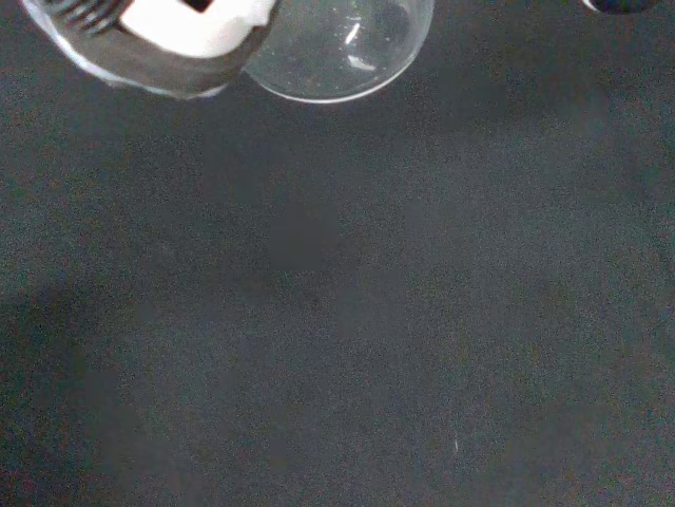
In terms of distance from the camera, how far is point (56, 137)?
318 millimetres

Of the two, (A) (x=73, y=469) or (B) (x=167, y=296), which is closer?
(A) (x=73, y=469)

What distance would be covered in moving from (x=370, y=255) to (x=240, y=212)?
0.062 metres

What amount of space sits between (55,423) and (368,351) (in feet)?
0.402

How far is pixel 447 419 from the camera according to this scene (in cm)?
22.9

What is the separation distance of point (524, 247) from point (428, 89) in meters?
0.093

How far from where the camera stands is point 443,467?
0.729 ft

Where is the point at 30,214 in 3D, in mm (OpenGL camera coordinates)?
(-142, 18, -297)

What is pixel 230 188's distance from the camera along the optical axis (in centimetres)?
29.0

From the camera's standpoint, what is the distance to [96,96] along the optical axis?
0.328 meters

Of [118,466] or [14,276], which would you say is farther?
[14,276]

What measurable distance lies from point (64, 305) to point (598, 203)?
0.224 metres

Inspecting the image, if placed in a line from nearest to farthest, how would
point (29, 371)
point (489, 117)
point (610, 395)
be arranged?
point (610, 395)
point (29, 371)
point (489, 117)

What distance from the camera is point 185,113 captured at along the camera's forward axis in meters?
0.315

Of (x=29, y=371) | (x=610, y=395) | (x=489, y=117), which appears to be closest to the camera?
(x=610, y=395)

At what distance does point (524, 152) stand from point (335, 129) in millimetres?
85

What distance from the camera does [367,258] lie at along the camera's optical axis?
0.264 meters

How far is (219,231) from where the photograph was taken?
0.917 feet

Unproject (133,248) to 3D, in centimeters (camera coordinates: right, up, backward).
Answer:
(-9.0, 0.3, -28.1)

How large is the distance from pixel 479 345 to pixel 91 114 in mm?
219

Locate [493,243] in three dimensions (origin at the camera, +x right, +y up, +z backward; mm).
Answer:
(61, 4, -260)

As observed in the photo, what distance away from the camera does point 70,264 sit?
28.1 cm
